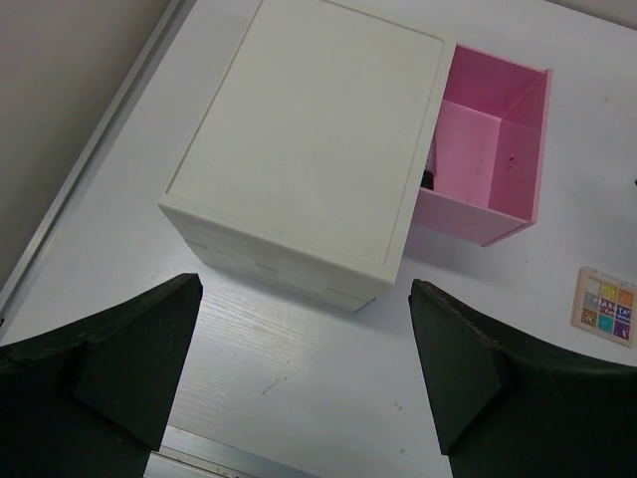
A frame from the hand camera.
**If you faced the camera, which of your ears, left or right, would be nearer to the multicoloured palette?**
Left

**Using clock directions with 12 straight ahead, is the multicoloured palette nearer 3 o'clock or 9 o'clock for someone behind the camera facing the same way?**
3 o'clock

